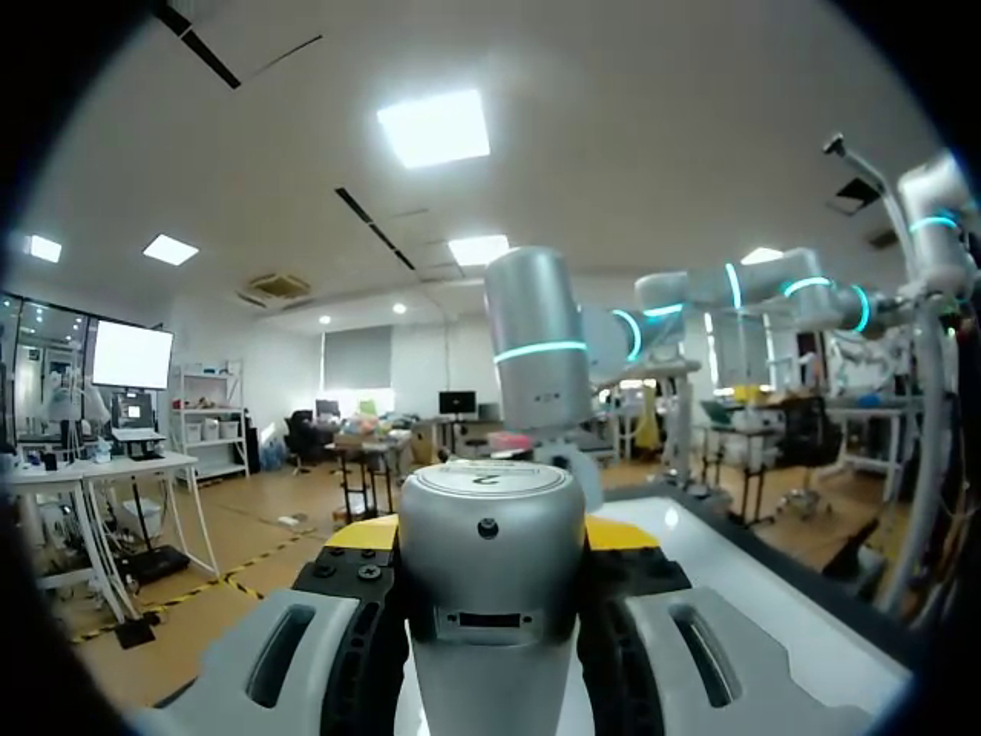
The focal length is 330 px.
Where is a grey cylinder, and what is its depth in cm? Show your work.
Position in the image: (537, 328)
Opposite edges: (522, 247), (552, 429)
Apparent size = √((552 - 522)² + (429 - 247)²) = 184 px
True size ≈ 18.9 cm
Depth = focal length · true size / apparent size = 330 · 18.9 / 184 = 33.9 cm
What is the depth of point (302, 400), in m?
5.21
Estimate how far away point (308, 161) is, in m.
1.54
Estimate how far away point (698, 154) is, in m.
1.59
